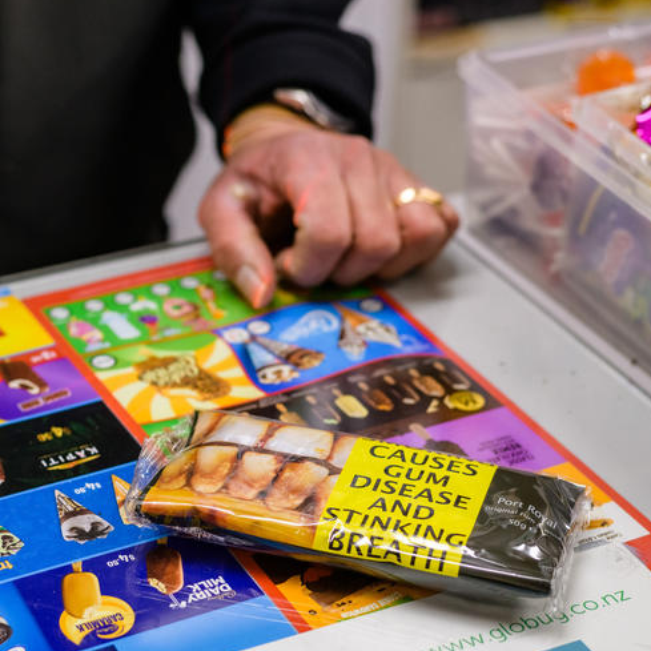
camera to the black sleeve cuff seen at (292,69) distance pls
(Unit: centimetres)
roughly 107.4 cm

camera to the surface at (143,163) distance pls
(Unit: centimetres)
roughly 122.2 cm

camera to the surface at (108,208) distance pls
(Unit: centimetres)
roughly 122.1 cm

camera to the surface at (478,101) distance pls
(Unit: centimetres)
roughly 101.3 cm

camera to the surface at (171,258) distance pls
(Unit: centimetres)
roughly 101.0 cm

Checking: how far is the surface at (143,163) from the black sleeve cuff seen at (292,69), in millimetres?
roughly 179 mm

